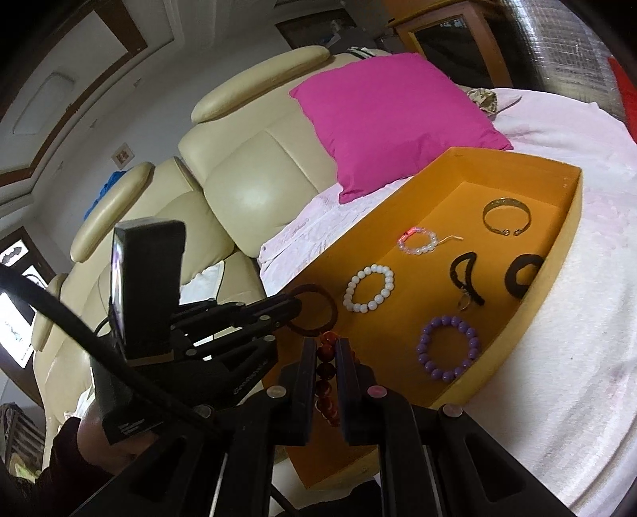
- What depth does the camera see the surface at [221, 292] at, in centimetres? No need to be exact.
- 49cm.
- Quick one: the surface at [508, 384] nearer the lens than the surface at [366, 376]?
- No.
- Which one is more in the foreground, the surface at [324, 378] or the surface at [346, 98]?
- The surface at [324, 378].
